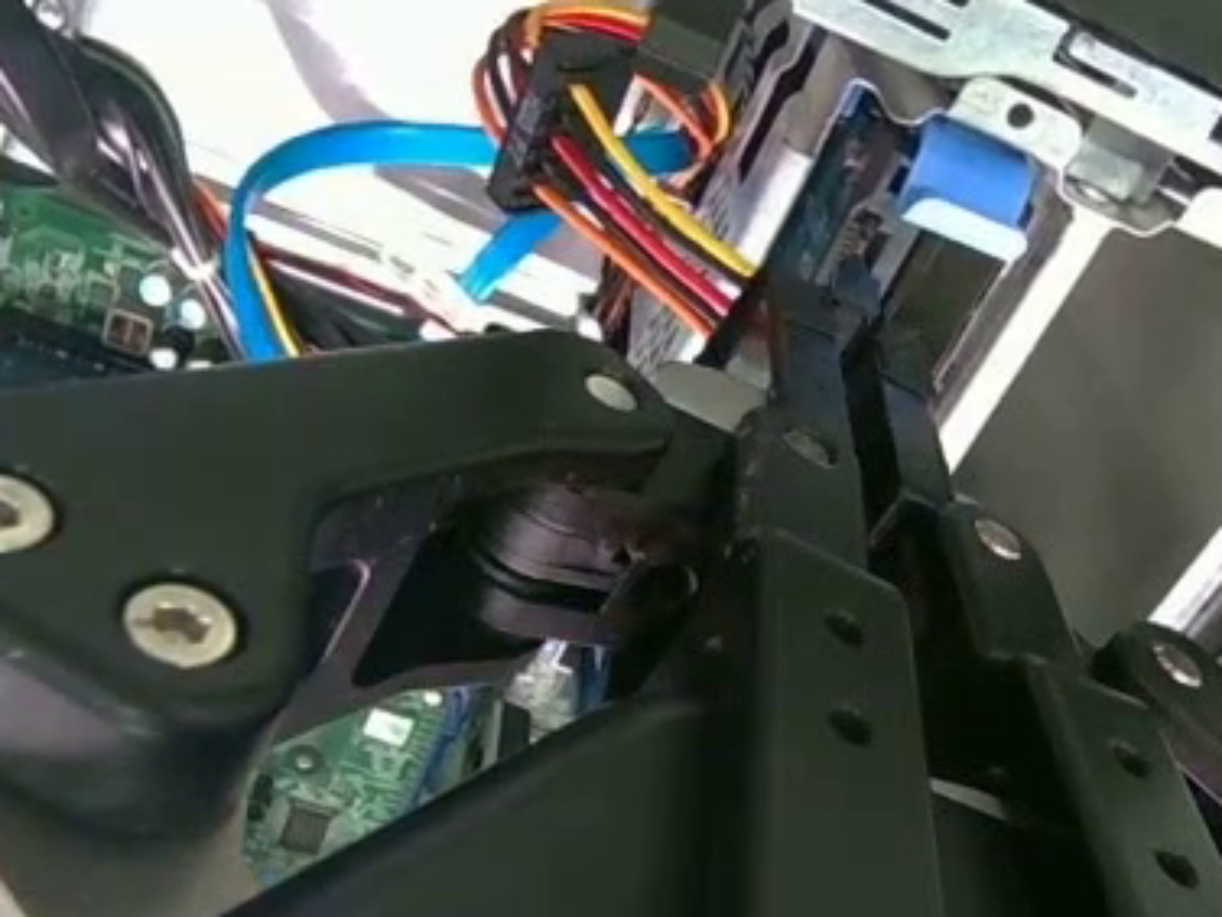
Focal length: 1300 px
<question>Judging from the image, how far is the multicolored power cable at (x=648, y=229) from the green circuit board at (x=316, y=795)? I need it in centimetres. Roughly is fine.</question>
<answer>30 centimeters</answer>
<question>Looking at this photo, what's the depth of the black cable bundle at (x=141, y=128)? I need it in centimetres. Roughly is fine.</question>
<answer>24 centimeters</answer>
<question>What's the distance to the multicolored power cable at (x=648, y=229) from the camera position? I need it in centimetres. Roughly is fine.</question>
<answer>17 centimeters</answer>
